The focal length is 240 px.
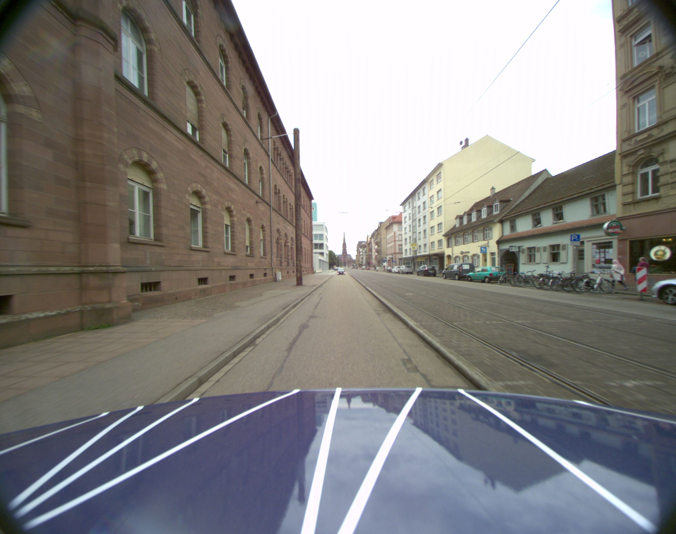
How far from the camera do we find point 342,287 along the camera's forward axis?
61.7ft

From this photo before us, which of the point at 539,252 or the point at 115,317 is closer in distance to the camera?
the point at 115,317

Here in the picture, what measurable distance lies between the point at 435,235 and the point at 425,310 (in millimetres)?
37967

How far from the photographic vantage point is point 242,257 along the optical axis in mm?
16153

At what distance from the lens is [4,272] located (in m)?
4.39

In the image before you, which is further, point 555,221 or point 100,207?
point 555,221

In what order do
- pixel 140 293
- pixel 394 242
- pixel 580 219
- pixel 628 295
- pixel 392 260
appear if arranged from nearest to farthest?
pixel 140 293 → pixel 628 295 → pixel 580 219 → pixel 394 242 → pixel 392 260

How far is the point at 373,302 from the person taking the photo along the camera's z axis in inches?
427

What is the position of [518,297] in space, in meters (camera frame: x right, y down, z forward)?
(8.00, 1.26, 10.62)

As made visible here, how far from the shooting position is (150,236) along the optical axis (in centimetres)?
886

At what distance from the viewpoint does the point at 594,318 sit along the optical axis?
6587mm

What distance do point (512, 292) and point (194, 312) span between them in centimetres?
1578

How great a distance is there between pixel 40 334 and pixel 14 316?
53 centimetres

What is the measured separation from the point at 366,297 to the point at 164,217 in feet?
31.3

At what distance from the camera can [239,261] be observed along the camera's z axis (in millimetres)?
15621

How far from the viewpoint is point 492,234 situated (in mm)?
26244

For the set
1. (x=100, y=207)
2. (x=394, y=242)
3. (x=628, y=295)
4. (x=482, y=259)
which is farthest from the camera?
(x=394, y=242)

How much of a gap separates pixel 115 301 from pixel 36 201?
2.54 metres

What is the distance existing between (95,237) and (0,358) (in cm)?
280

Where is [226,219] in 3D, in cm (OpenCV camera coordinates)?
(-697, -310, 1465)

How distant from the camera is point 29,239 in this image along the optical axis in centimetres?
476

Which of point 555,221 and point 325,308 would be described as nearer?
point 325,308

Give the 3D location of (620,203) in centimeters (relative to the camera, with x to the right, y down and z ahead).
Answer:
(1664, -389, 1405)
